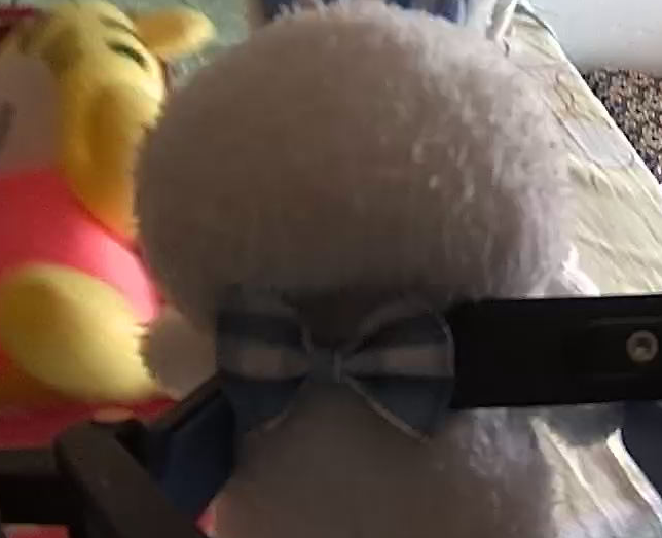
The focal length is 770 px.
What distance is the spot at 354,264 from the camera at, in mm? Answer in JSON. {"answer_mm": 114}
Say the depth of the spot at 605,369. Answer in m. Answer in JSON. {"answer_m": 0.104}
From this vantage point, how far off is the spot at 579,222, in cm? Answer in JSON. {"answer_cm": 50.9}
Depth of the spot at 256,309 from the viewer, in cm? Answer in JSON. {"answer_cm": 11.9}
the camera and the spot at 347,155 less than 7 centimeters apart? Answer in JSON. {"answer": false}
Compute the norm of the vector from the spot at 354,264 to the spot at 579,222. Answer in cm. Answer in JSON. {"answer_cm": 43.0}
